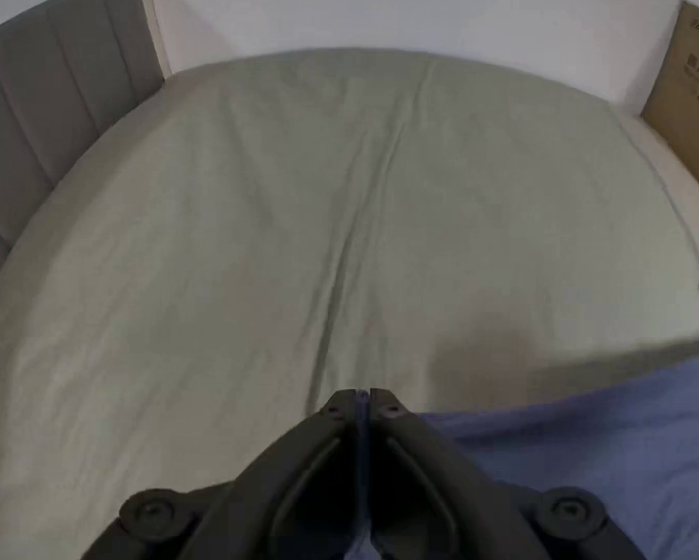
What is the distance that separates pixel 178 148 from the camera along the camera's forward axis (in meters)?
0.343

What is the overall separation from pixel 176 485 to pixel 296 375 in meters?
0.114

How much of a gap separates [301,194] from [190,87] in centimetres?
52.5

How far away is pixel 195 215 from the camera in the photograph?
264 millimetres

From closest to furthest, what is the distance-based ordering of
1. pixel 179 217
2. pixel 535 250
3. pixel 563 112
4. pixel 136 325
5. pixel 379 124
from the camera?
pixel 136 325
pixel 535 250
pixel 179 217
pixel 379 124
pixel 563 112

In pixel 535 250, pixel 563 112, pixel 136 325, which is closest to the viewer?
pixel 136 325

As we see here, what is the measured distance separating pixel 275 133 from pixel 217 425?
1.094 ft

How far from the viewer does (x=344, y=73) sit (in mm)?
465

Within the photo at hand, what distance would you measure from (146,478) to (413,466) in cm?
19.0

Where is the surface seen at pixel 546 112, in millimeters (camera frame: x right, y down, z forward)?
(361, -307, 405)

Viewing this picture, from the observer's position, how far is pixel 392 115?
0.362 m

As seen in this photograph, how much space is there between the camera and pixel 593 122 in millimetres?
414

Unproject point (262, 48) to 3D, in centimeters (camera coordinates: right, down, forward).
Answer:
(-23.9, -61.4, 60.6)

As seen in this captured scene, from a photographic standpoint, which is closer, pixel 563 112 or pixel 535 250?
pixel 535 250

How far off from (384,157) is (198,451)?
0.316 m

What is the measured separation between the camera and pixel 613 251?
229 mm

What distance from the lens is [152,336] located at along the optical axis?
0.196 metres

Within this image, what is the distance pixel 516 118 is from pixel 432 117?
15.6 centimetres

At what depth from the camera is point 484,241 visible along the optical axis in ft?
0.776

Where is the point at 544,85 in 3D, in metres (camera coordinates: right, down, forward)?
(0.470, -0.470, 0.507)

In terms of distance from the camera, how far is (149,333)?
7.75 inches

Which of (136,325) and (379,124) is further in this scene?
(379,124)

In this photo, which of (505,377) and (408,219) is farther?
(408,219)
